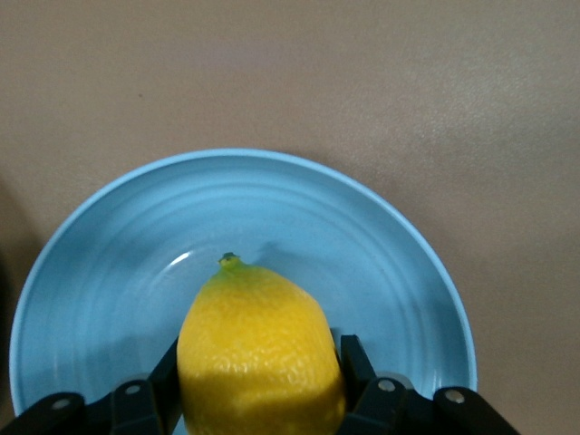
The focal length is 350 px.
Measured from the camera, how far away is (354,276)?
0.15 m

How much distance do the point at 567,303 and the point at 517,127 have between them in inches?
3.30

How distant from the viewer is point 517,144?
15.4cm

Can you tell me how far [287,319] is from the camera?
11.6 centimetres

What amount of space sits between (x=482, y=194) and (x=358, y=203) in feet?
0.20

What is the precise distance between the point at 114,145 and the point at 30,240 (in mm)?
64

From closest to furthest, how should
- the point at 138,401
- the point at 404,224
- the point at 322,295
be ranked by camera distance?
1. the point at 138,401
2. the point at 404,224
3. the point at 322,295

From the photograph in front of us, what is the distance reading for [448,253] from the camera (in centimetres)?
16.1

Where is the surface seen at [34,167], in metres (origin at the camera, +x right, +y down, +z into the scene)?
(-0.124, -0.025, 0.167)

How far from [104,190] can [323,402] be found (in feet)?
0.37

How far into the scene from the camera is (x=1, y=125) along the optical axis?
0.17m

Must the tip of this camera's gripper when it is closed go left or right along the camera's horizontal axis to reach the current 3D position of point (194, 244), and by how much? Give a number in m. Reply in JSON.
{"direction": "left", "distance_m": 0.034}

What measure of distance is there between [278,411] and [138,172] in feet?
0.33

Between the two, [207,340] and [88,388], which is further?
[88,388]

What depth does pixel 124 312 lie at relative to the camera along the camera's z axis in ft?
0.54

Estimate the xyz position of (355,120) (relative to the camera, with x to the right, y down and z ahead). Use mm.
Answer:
(28, -44, 157)

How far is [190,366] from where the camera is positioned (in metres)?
0.11

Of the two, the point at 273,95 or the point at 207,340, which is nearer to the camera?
the point at 207,340

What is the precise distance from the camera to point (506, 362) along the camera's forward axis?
0.16m

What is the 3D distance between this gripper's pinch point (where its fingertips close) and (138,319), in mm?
63

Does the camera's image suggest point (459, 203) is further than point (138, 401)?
Yes

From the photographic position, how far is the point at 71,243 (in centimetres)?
14.7

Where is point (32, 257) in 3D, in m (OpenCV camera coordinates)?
(-0.128, 0.019, 0.172)

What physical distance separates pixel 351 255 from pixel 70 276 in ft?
0.41

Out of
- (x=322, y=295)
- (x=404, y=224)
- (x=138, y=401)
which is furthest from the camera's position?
(x=322, y=295)

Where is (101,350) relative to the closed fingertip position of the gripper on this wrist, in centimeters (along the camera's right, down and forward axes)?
(-7.9, 0.2, 0.0)

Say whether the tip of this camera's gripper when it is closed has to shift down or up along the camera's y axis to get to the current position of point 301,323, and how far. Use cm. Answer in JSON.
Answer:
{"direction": "up", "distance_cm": 2.4}
